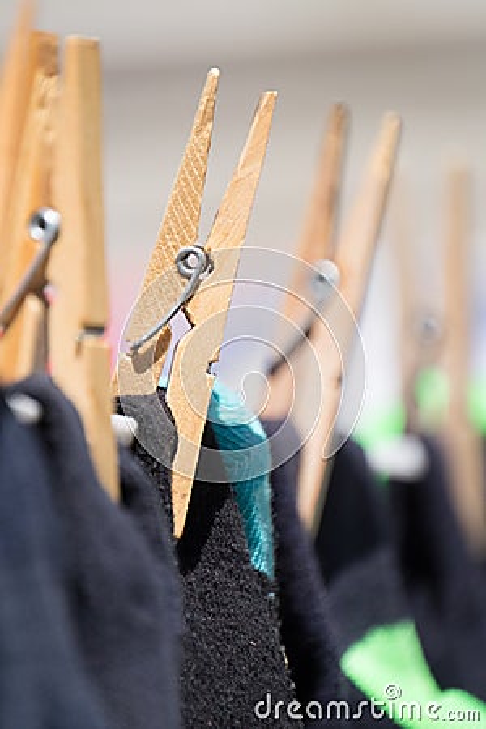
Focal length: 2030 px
Need to know how long the blurred wooden clothespin at x=336, y=303 is before moving on. Report lengths in inches.
Answer:
Approximately 3.0 inches.
Work out how long the wooden clothespin at x=81, y=258 is. Report lengths in inches.
Answer:
That's around 2.6 inches.
Which of the wooden clothespin at x=81, y=258 and the blurred wooden clothespin at x=336, y=303 is the camera farther from?
Answer:
The blurred wooden clothespin sits farther back.
